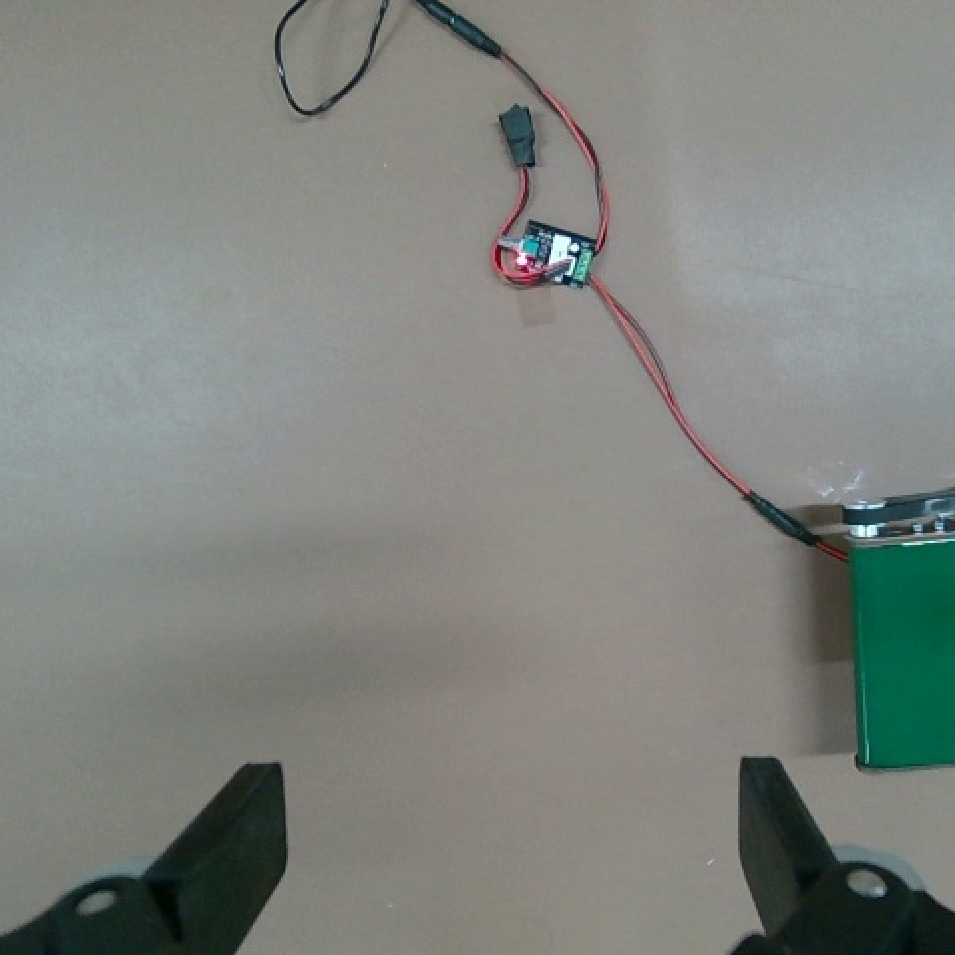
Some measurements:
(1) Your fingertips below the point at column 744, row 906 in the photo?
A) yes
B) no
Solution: B)
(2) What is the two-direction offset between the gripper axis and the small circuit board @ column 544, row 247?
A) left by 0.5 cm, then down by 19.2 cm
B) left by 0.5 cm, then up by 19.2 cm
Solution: B)
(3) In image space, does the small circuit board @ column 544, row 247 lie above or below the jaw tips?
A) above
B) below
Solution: A)
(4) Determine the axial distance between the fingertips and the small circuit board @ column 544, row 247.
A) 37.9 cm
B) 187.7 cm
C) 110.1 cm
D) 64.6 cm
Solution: A)
